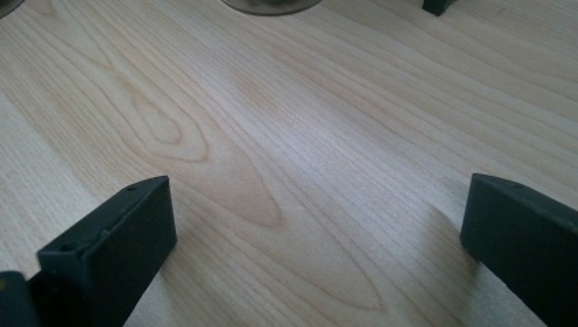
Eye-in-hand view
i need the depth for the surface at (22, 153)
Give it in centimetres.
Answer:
Roughly 11.1 centimetres from the viewpoint.
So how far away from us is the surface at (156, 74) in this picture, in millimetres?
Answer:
It's about 128 millimetres away.
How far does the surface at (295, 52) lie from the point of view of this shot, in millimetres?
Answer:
The depth is 134 millimetres.
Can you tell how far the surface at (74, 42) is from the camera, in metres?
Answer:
Estimated at 0.138 metres.
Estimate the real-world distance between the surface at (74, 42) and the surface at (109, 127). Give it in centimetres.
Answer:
Roughly 5.6 centimetres in a straight line.
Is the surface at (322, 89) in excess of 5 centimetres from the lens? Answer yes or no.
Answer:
yes
